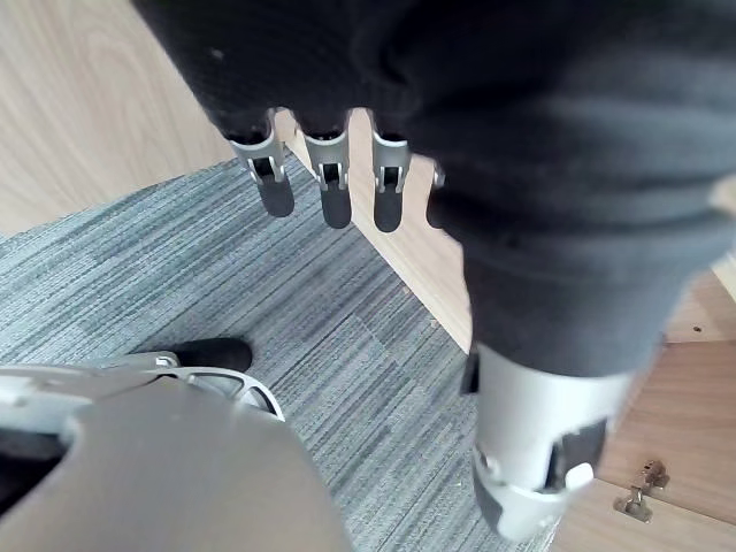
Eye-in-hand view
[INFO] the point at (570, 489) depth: 0.06 meters
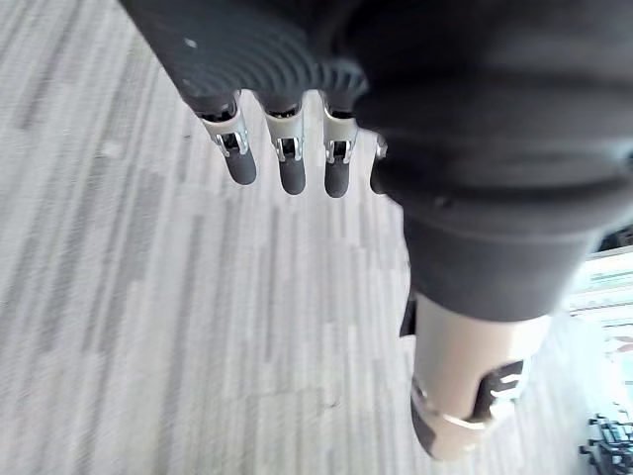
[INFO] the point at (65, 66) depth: 0.58 meters
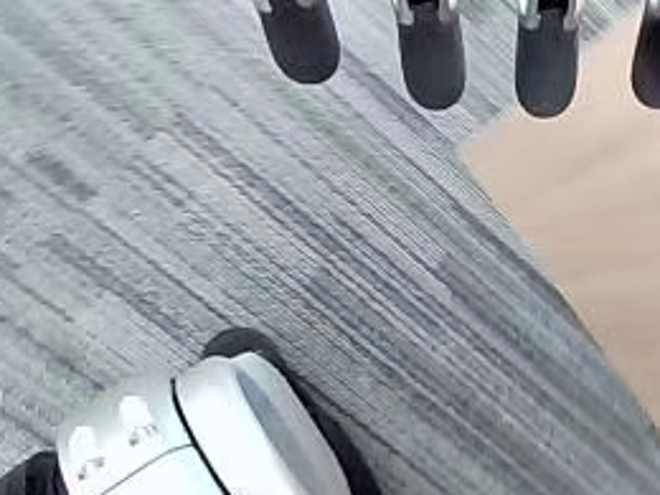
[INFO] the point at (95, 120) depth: 0.60 meters
